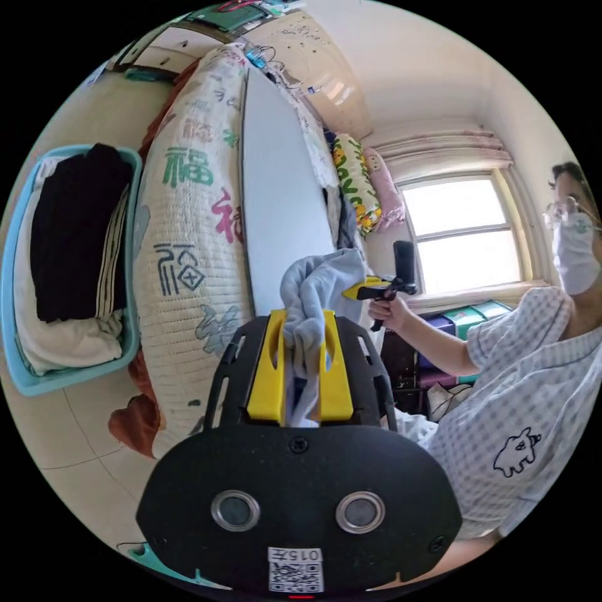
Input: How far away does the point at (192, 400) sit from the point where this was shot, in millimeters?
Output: Somewhere near 192 millimeters.
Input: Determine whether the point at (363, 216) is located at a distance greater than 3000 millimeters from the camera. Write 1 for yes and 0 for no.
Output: 0
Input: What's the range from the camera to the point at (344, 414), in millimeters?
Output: Close to 59 millimeters.
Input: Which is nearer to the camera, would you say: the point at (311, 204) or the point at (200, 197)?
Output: the point at (200, 197)
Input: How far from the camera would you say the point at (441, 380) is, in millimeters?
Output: The depth is 1144 millimeters.
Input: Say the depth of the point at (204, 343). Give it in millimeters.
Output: It's 216 millimeters away.
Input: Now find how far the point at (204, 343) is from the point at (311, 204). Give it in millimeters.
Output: Around 603 millimeters.
